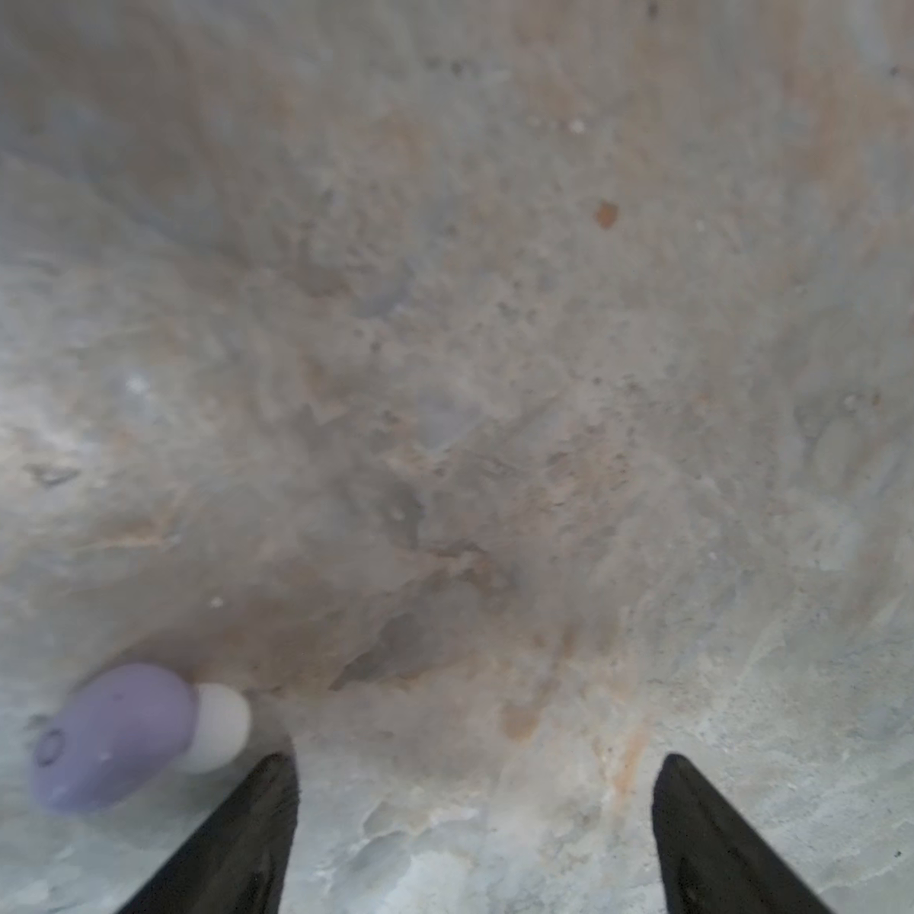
Query: From the jaws, how far left or right is the lilac earbud?
Result: 4.5 centimeters left.
Query: Vertically, in the tool's frame, how far is it from the tool tip's line to the lilac earbud?
Result: 2.8 centimeters up.
Query: How far away does the lilac earbud sit from the point where this was shot?
Result: About 7.3 centimeters.
